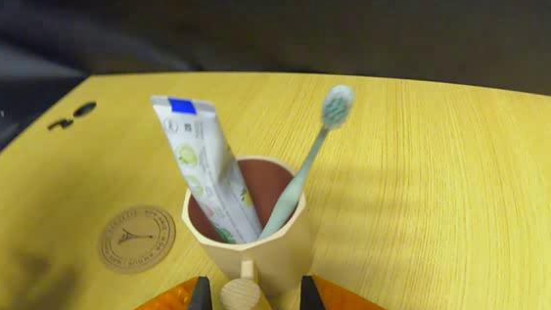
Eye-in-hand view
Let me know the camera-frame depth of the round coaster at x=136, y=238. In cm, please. 27.6 cm.
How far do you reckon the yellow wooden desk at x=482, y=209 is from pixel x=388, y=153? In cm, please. 12.1 cm.
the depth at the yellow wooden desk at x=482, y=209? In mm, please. 234 mm.
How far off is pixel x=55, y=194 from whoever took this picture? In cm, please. 34.7 cm.
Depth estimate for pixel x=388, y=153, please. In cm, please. 31.7 cm.
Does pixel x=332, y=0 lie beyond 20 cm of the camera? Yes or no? Yes.
